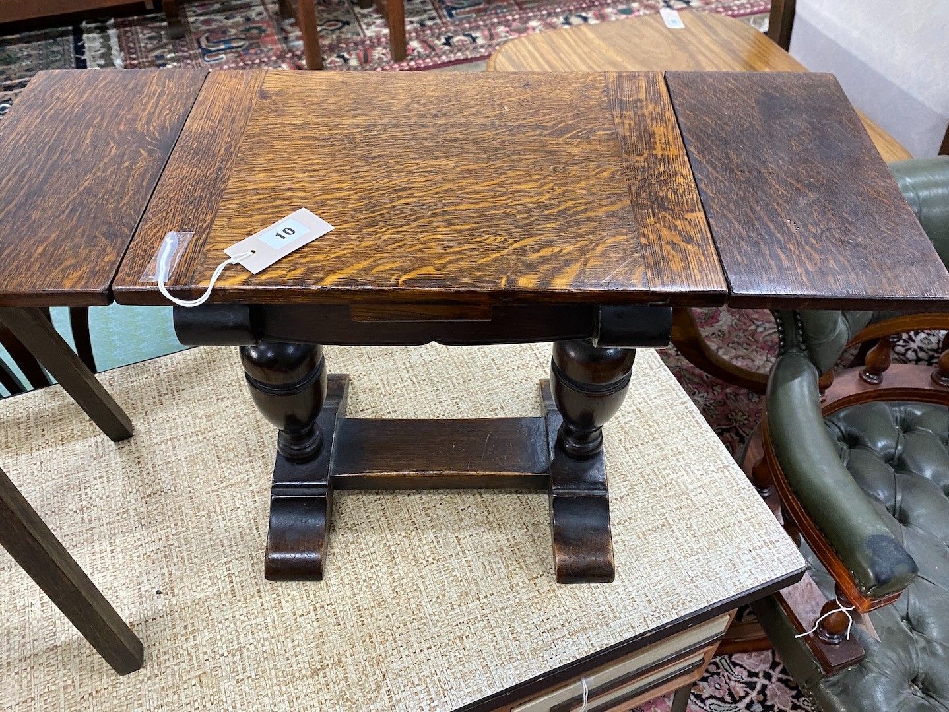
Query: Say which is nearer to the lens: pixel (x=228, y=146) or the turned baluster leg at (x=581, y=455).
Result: Pixel (x=228, y=146) sits closer.
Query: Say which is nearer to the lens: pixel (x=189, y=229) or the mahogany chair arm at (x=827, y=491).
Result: Pixel (x=189, y=229) sits closer.
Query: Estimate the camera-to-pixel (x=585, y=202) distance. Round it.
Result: That's 81 cm.
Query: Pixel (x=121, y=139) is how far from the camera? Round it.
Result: Pixel (x=121, y=139) sits about 87 cm away.
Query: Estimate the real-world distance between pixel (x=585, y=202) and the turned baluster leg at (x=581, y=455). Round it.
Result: I get 34 cm.
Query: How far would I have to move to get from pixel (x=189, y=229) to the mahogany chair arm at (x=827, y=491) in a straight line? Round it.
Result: About 61 cm, straight-line.
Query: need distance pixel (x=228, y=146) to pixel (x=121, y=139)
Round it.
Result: I get 10 cm.
